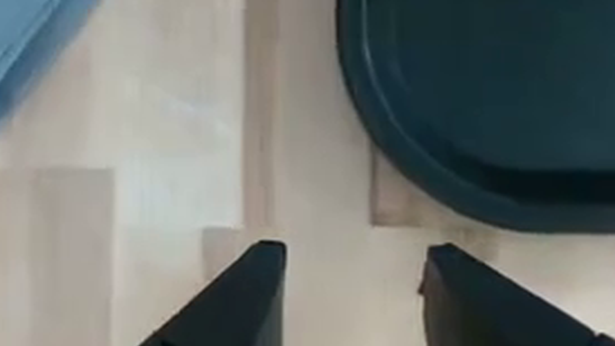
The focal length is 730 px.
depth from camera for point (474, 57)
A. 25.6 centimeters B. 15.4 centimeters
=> A. 25.6 centimeters
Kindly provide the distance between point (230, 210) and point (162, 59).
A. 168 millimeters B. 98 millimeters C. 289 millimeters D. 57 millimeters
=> D. 57 millimeters
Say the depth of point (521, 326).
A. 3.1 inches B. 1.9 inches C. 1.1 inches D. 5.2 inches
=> A. 3.1 inches
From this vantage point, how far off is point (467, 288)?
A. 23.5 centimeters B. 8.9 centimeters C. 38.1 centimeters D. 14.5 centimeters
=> B. 8.9 centimeters
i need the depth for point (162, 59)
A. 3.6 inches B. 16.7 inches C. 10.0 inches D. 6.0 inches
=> C. 10.0 inches
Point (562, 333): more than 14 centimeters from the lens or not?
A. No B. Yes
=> A. No
